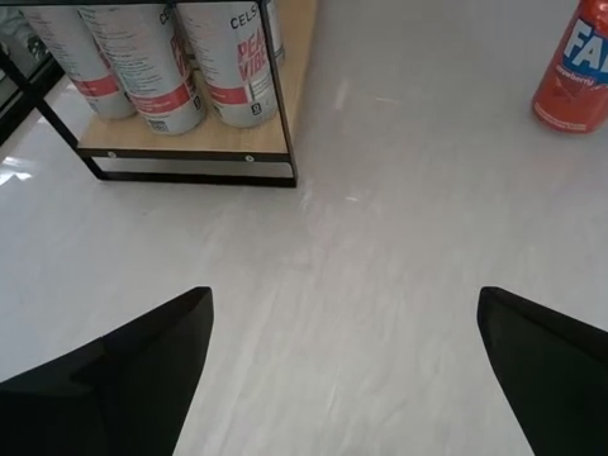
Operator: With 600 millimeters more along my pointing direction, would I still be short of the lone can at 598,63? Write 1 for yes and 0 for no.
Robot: 0
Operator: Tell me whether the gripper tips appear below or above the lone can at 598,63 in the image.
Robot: below
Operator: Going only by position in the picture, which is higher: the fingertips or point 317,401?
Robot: the fingertips
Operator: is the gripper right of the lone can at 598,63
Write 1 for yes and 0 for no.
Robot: 0
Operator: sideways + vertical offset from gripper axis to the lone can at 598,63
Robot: 213 millimeters right, then 70 millimeters up
